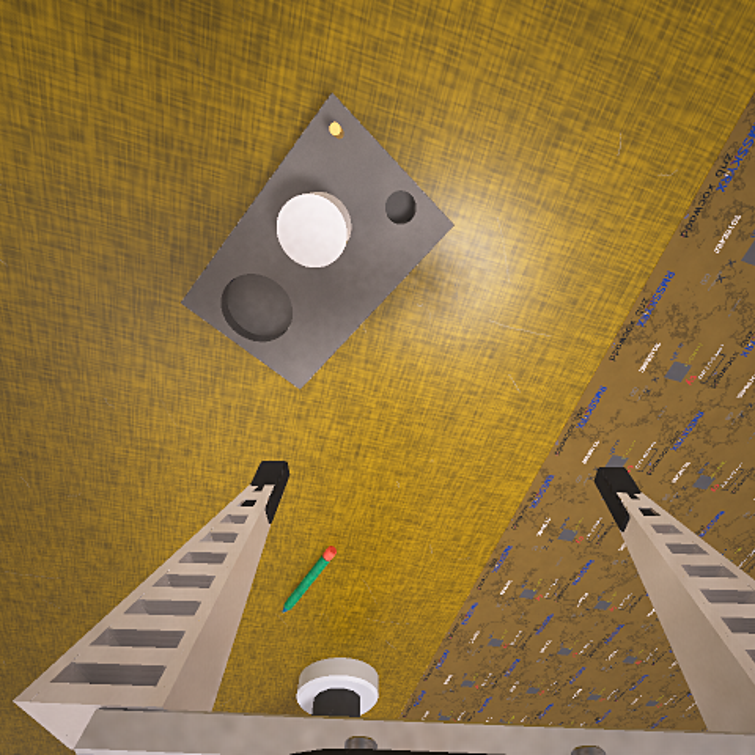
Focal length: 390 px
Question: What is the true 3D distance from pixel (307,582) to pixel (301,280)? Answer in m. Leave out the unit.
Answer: 0.277

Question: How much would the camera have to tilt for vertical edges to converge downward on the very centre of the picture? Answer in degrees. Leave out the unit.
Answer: 27

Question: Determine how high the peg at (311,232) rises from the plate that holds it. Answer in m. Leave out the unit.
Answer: 0.032

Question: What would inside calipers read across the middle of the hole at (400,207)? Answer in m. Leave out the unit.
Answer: 0.017

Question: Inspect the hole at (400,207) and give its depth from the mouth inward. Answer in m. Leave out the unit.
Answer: 0.013

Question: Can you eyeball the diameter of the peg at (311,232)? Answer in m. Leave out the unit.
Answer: 0.032

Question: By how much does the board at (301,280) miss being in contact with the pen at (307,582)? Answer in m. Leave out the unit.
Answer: 0.165

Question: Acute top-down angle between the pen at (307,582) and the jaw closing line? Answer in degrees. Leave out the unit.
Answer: 57

